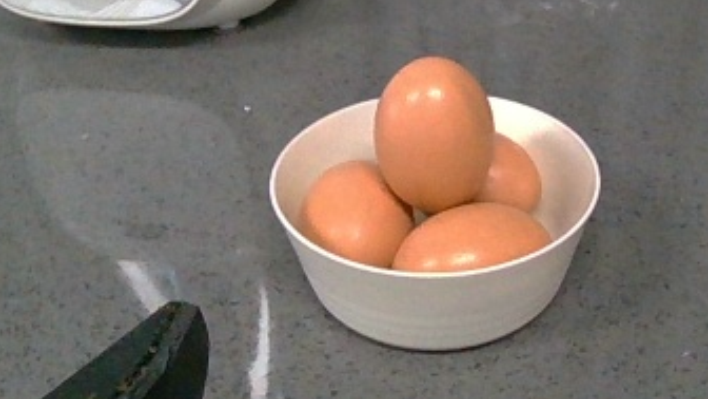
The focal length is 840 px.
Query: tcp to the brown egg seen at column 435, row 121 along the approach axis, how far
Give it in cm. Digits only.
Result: 17.1
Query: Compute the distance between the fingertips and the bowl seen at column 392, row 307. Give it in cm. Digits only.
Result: 17.5
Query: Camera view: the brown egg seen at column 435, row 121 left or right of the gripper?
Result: left
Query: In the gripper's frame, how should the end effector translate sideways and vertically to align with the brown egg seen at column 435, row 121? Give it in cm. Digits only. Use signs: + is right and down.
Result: [-1.8, 6.7]
